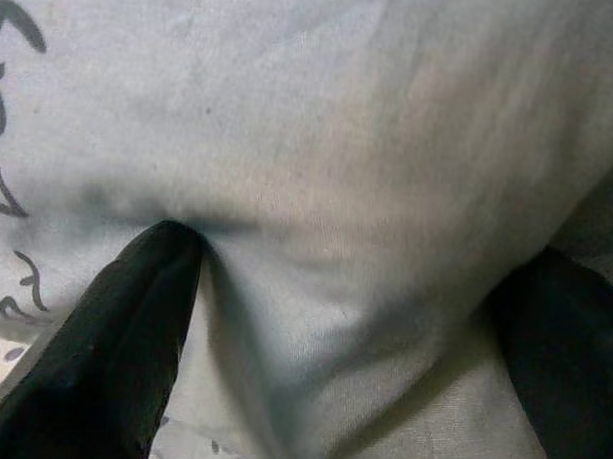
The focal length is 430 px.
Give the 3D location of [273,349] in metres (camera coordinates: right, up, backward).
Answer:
(-0.007, -0.025, -0.089)

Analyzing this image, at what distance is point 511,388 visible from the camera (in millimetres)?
88

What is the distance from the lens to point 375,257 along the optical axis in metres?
0.062

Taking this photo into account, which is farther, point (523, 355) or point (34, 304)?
point (34, 304)

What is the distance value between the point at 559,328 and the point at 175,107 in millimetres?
70

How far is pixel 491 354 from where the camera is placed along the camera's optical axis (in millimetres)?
88

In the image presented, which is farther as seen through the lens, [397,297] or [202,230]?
[202,230]

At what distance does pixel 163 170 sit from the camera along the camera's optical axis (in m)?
0.073

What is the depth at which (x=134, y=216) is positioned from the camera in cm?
8.6

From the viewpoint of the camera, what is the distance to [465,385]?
8.7cm

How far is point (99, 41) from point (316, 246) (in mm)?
49

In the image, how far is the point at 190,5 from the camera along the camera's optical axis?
0.210ft

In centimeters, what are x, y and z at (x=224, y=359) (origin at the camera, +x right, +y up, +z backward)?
(-1.9, -3.1, -10.2)

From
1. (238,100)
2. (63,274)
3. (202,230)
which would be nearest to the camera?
(238,100)

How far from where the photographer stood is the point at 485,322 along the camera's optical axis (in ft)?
0.294

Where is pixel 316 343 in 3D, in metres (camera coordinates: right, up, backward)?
(0.002, -0.021, -0.079)

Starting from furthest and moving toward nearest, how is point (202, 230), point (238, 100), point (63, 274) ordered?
point (63, 274) → point (202, 230) → point (238, 100)

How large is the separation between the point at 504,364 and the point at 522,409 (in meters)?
0.010

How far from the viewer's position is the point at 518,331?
0.081m

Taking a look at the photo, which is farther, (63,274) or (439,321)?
(63,274)

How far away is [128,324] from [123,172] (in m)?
0.028

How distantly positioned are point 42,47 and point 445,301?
81 millimetres

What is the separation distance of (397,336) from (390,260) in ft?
0.061
